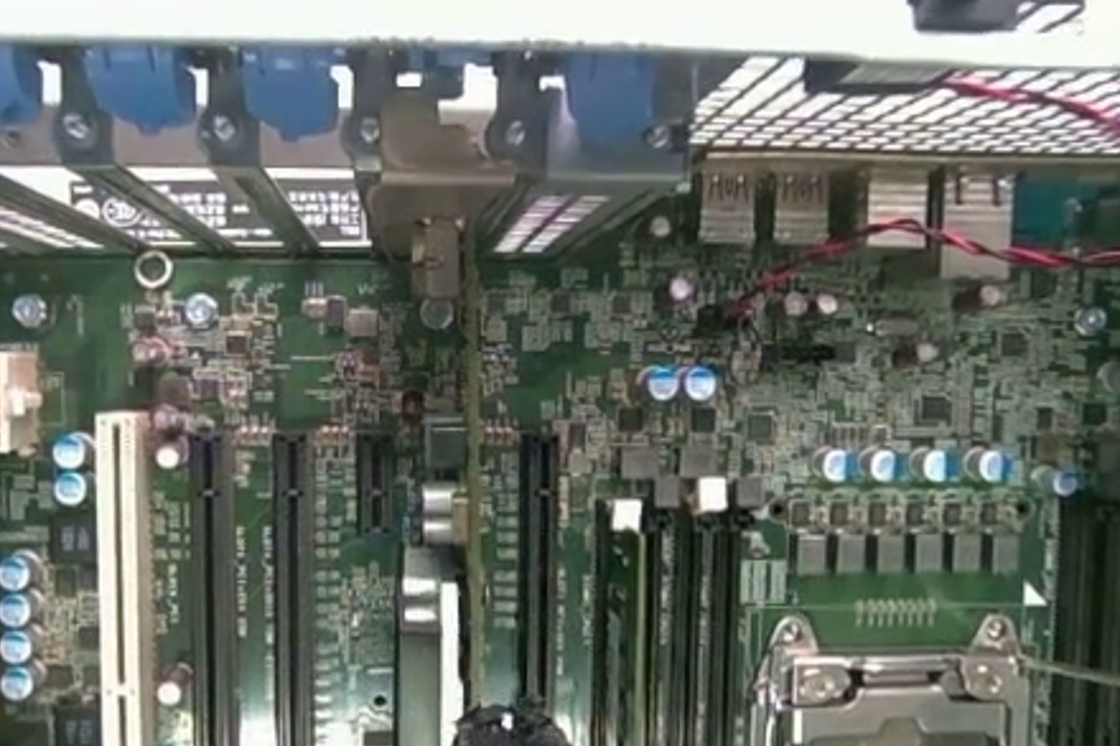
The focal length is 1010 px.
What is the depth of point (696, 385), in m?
0.248
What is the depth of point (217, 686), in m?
0.253
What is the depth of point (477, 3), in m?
0.099
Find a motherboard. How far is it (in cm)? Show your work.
Pixel: (701, 520)
Endpoints: (2, 545), (1063, 550)
Size in pixels = √((1063 − 2)² + (550 − 545)²) = 1061 px
Real size ≈ 27.5 cm
Distance = focal length × real size ÷ size in pixels = 1010 × 27.5 ÷ 1061 = 26.2 cm
